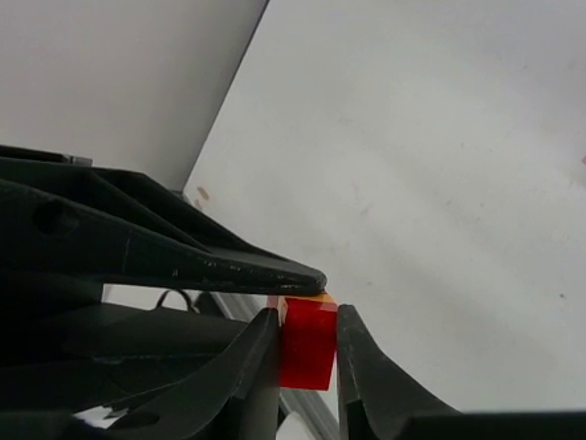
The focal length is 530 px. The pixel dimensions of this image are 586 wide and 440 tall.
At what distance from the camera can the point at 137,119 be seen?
0.714 m

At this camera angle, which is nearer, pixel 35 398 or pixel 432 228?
pixel 35 398

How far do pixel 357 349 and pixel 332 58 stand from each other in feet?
1.492

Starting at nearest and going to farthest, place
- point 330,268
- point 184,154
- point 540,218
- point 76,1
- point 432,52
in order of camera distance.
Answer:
point 540,218 < point 432,52 < point 330,268 < point 76,1 < point 184,154

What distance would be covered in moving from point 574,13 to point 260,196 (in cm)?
34.5

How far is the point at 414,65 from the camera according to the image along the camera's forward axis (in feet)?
1.450

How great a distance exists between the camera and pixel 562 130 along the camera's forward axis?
0.340m

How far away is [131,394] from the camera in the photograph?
0.140m

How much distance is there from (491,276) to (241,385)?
0.314 meters

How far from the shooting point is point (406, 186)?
432 mm

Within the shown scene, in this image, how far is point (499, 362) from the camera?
35.1 cm

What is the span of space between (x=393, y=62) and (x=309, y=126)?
4.35 inches

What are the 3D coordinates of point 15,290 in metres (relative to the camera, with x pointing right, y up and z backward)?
(-0.065, -0.017, -0.126)

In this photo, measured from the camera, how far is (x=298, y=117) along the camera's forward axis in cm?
54.8

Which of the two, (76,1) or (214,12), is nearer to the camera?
(76,1)

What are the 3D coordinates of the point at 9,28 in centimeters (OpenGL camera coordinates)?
(-29.6, 20.0, -57.9)

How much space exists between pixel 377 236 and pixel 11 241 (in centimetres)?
35.8

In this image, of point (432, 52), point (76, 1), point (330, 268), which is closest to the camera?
point (432, 52)

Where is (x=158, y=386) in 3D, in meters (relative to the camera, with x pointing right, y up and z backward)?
(-0.037, -0.046, -0.144)

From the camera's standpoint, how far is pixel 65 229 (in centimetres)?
12.5

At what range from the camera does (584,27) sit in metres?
0.338

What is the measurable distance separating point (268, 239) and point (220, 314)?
0.358 ft

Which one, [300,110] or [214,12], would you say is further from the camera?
[214,12]
